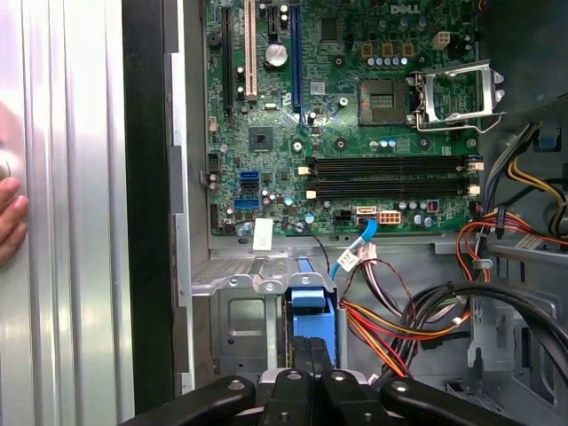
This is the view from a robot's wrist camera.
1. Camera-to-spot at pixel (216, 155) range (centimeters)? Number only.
31.0
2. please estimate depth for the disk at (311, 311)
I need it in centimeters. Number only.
18.1
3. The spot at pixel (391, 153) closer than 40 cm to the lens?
yes
